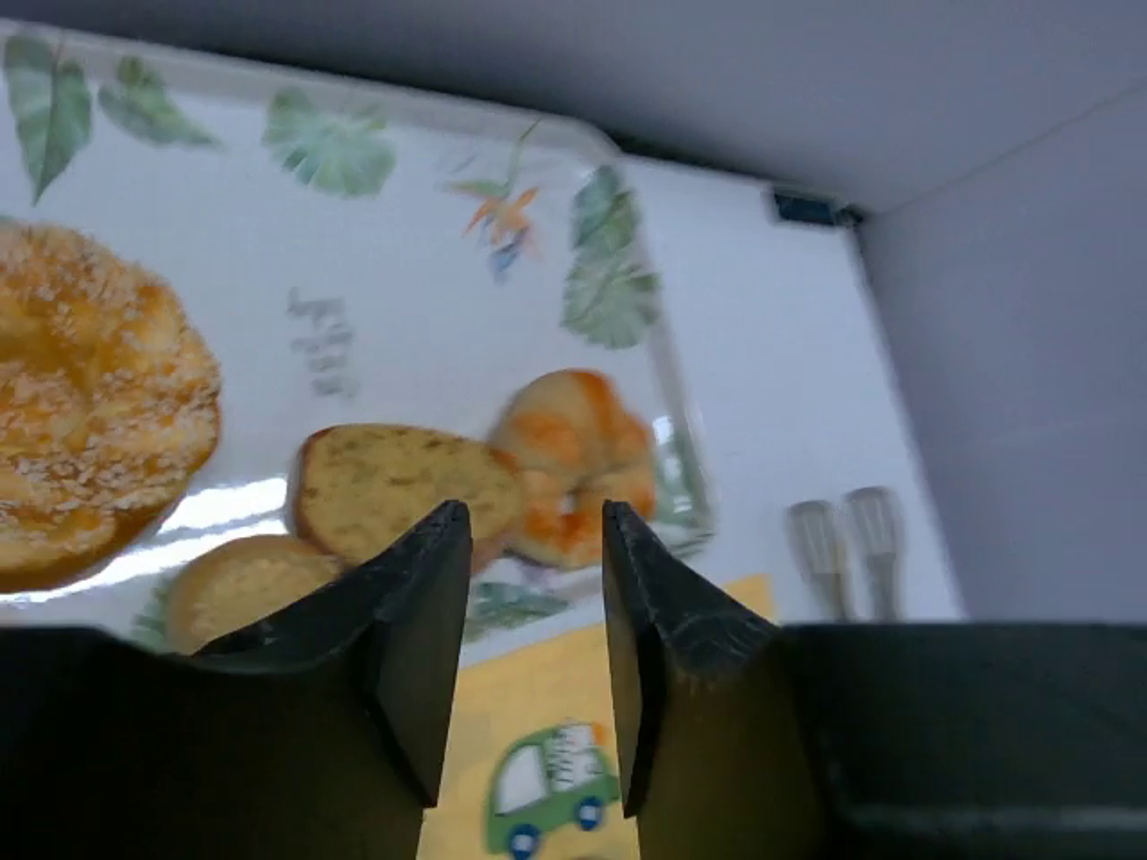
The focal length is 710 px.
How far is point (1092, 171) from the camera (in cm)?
56.6
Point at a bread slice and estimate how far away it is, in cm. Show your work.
Location: (371, 479)
Edges: (297, 488), (522, 505)
Span in pixels = sqrt((522 - 297)^2 + (505 - 488)^2) = 226 px
Real span: about 9.7 cm
Distance = focal length * real span / span in pixels = 710 * 9.7 / 226 = 30.5 cm
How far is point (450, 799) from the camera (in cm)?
8.9
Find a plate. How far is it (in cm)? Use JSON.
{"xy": [380, 251], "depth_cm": 35.6}
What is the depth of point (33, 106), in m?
0.284
